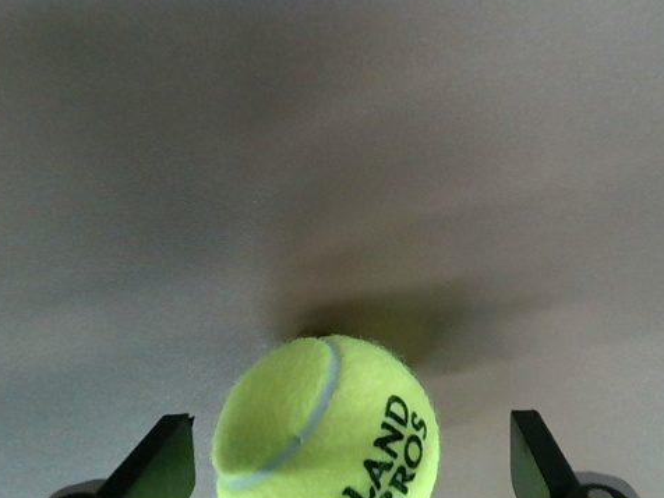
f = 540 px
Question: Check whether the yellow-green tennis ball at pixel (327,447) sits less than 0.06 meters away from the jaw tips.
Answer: Yes

